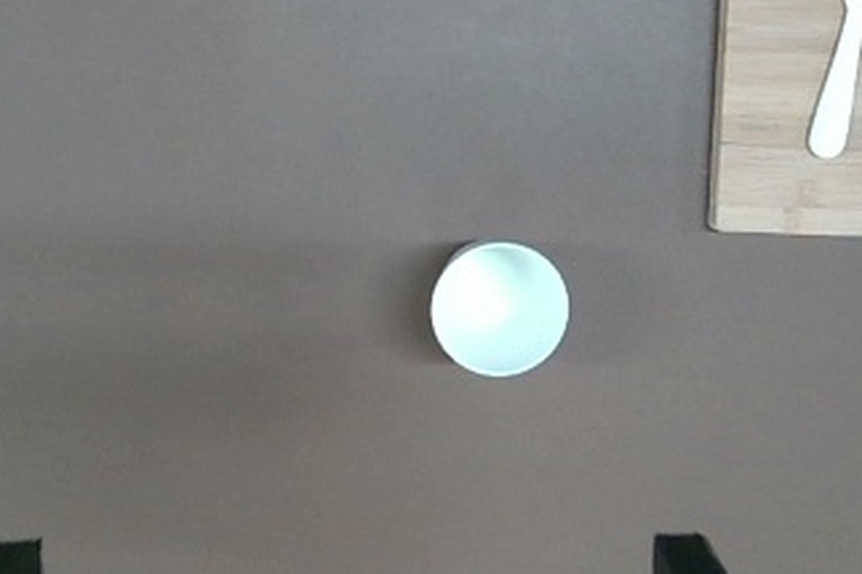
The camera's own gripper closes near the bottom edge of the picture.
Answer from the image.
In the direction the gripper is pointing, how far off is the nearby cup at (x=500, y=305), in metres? The remaining forward travel before the fingers are even with the nearby cup at (x=500, y=305) is 0.422 m.
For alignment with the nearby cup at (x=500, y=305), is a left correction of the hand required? nope
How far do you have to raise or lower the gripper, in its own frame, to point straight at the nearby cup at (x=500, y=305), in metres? For the arm to point straight at the nearby cup at (x=500, y=305), its up/down shift in the gripper frame is 0.062 m down.
